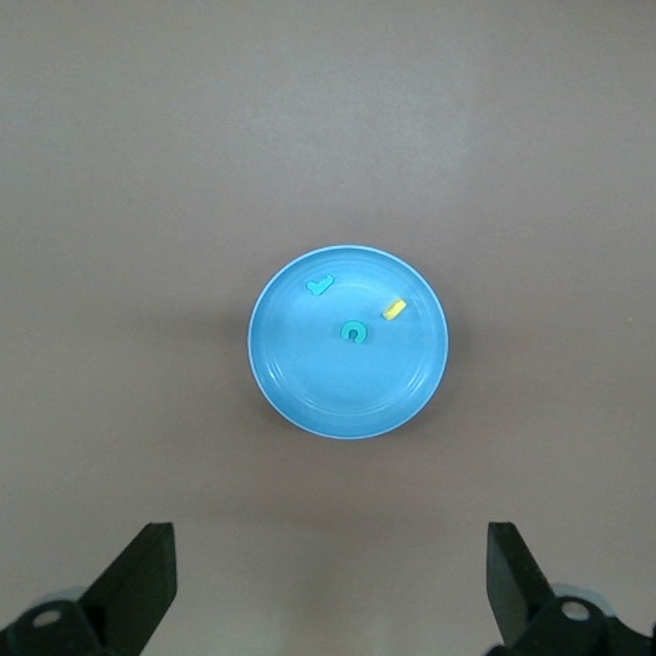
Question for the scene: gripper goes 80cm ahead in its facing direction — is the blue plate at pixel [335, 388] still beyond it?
No
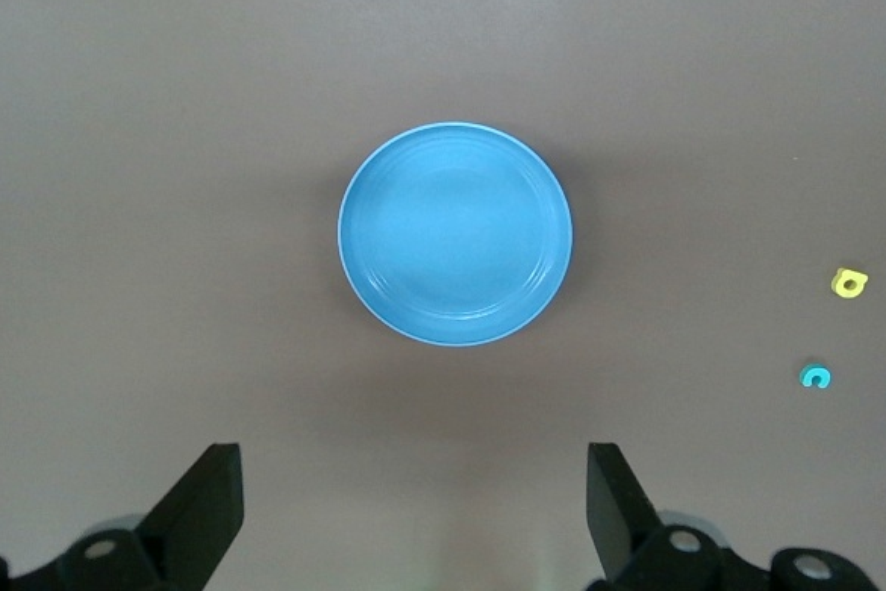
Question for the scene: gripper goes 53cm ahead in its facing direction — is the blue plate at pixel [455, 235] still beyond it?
No
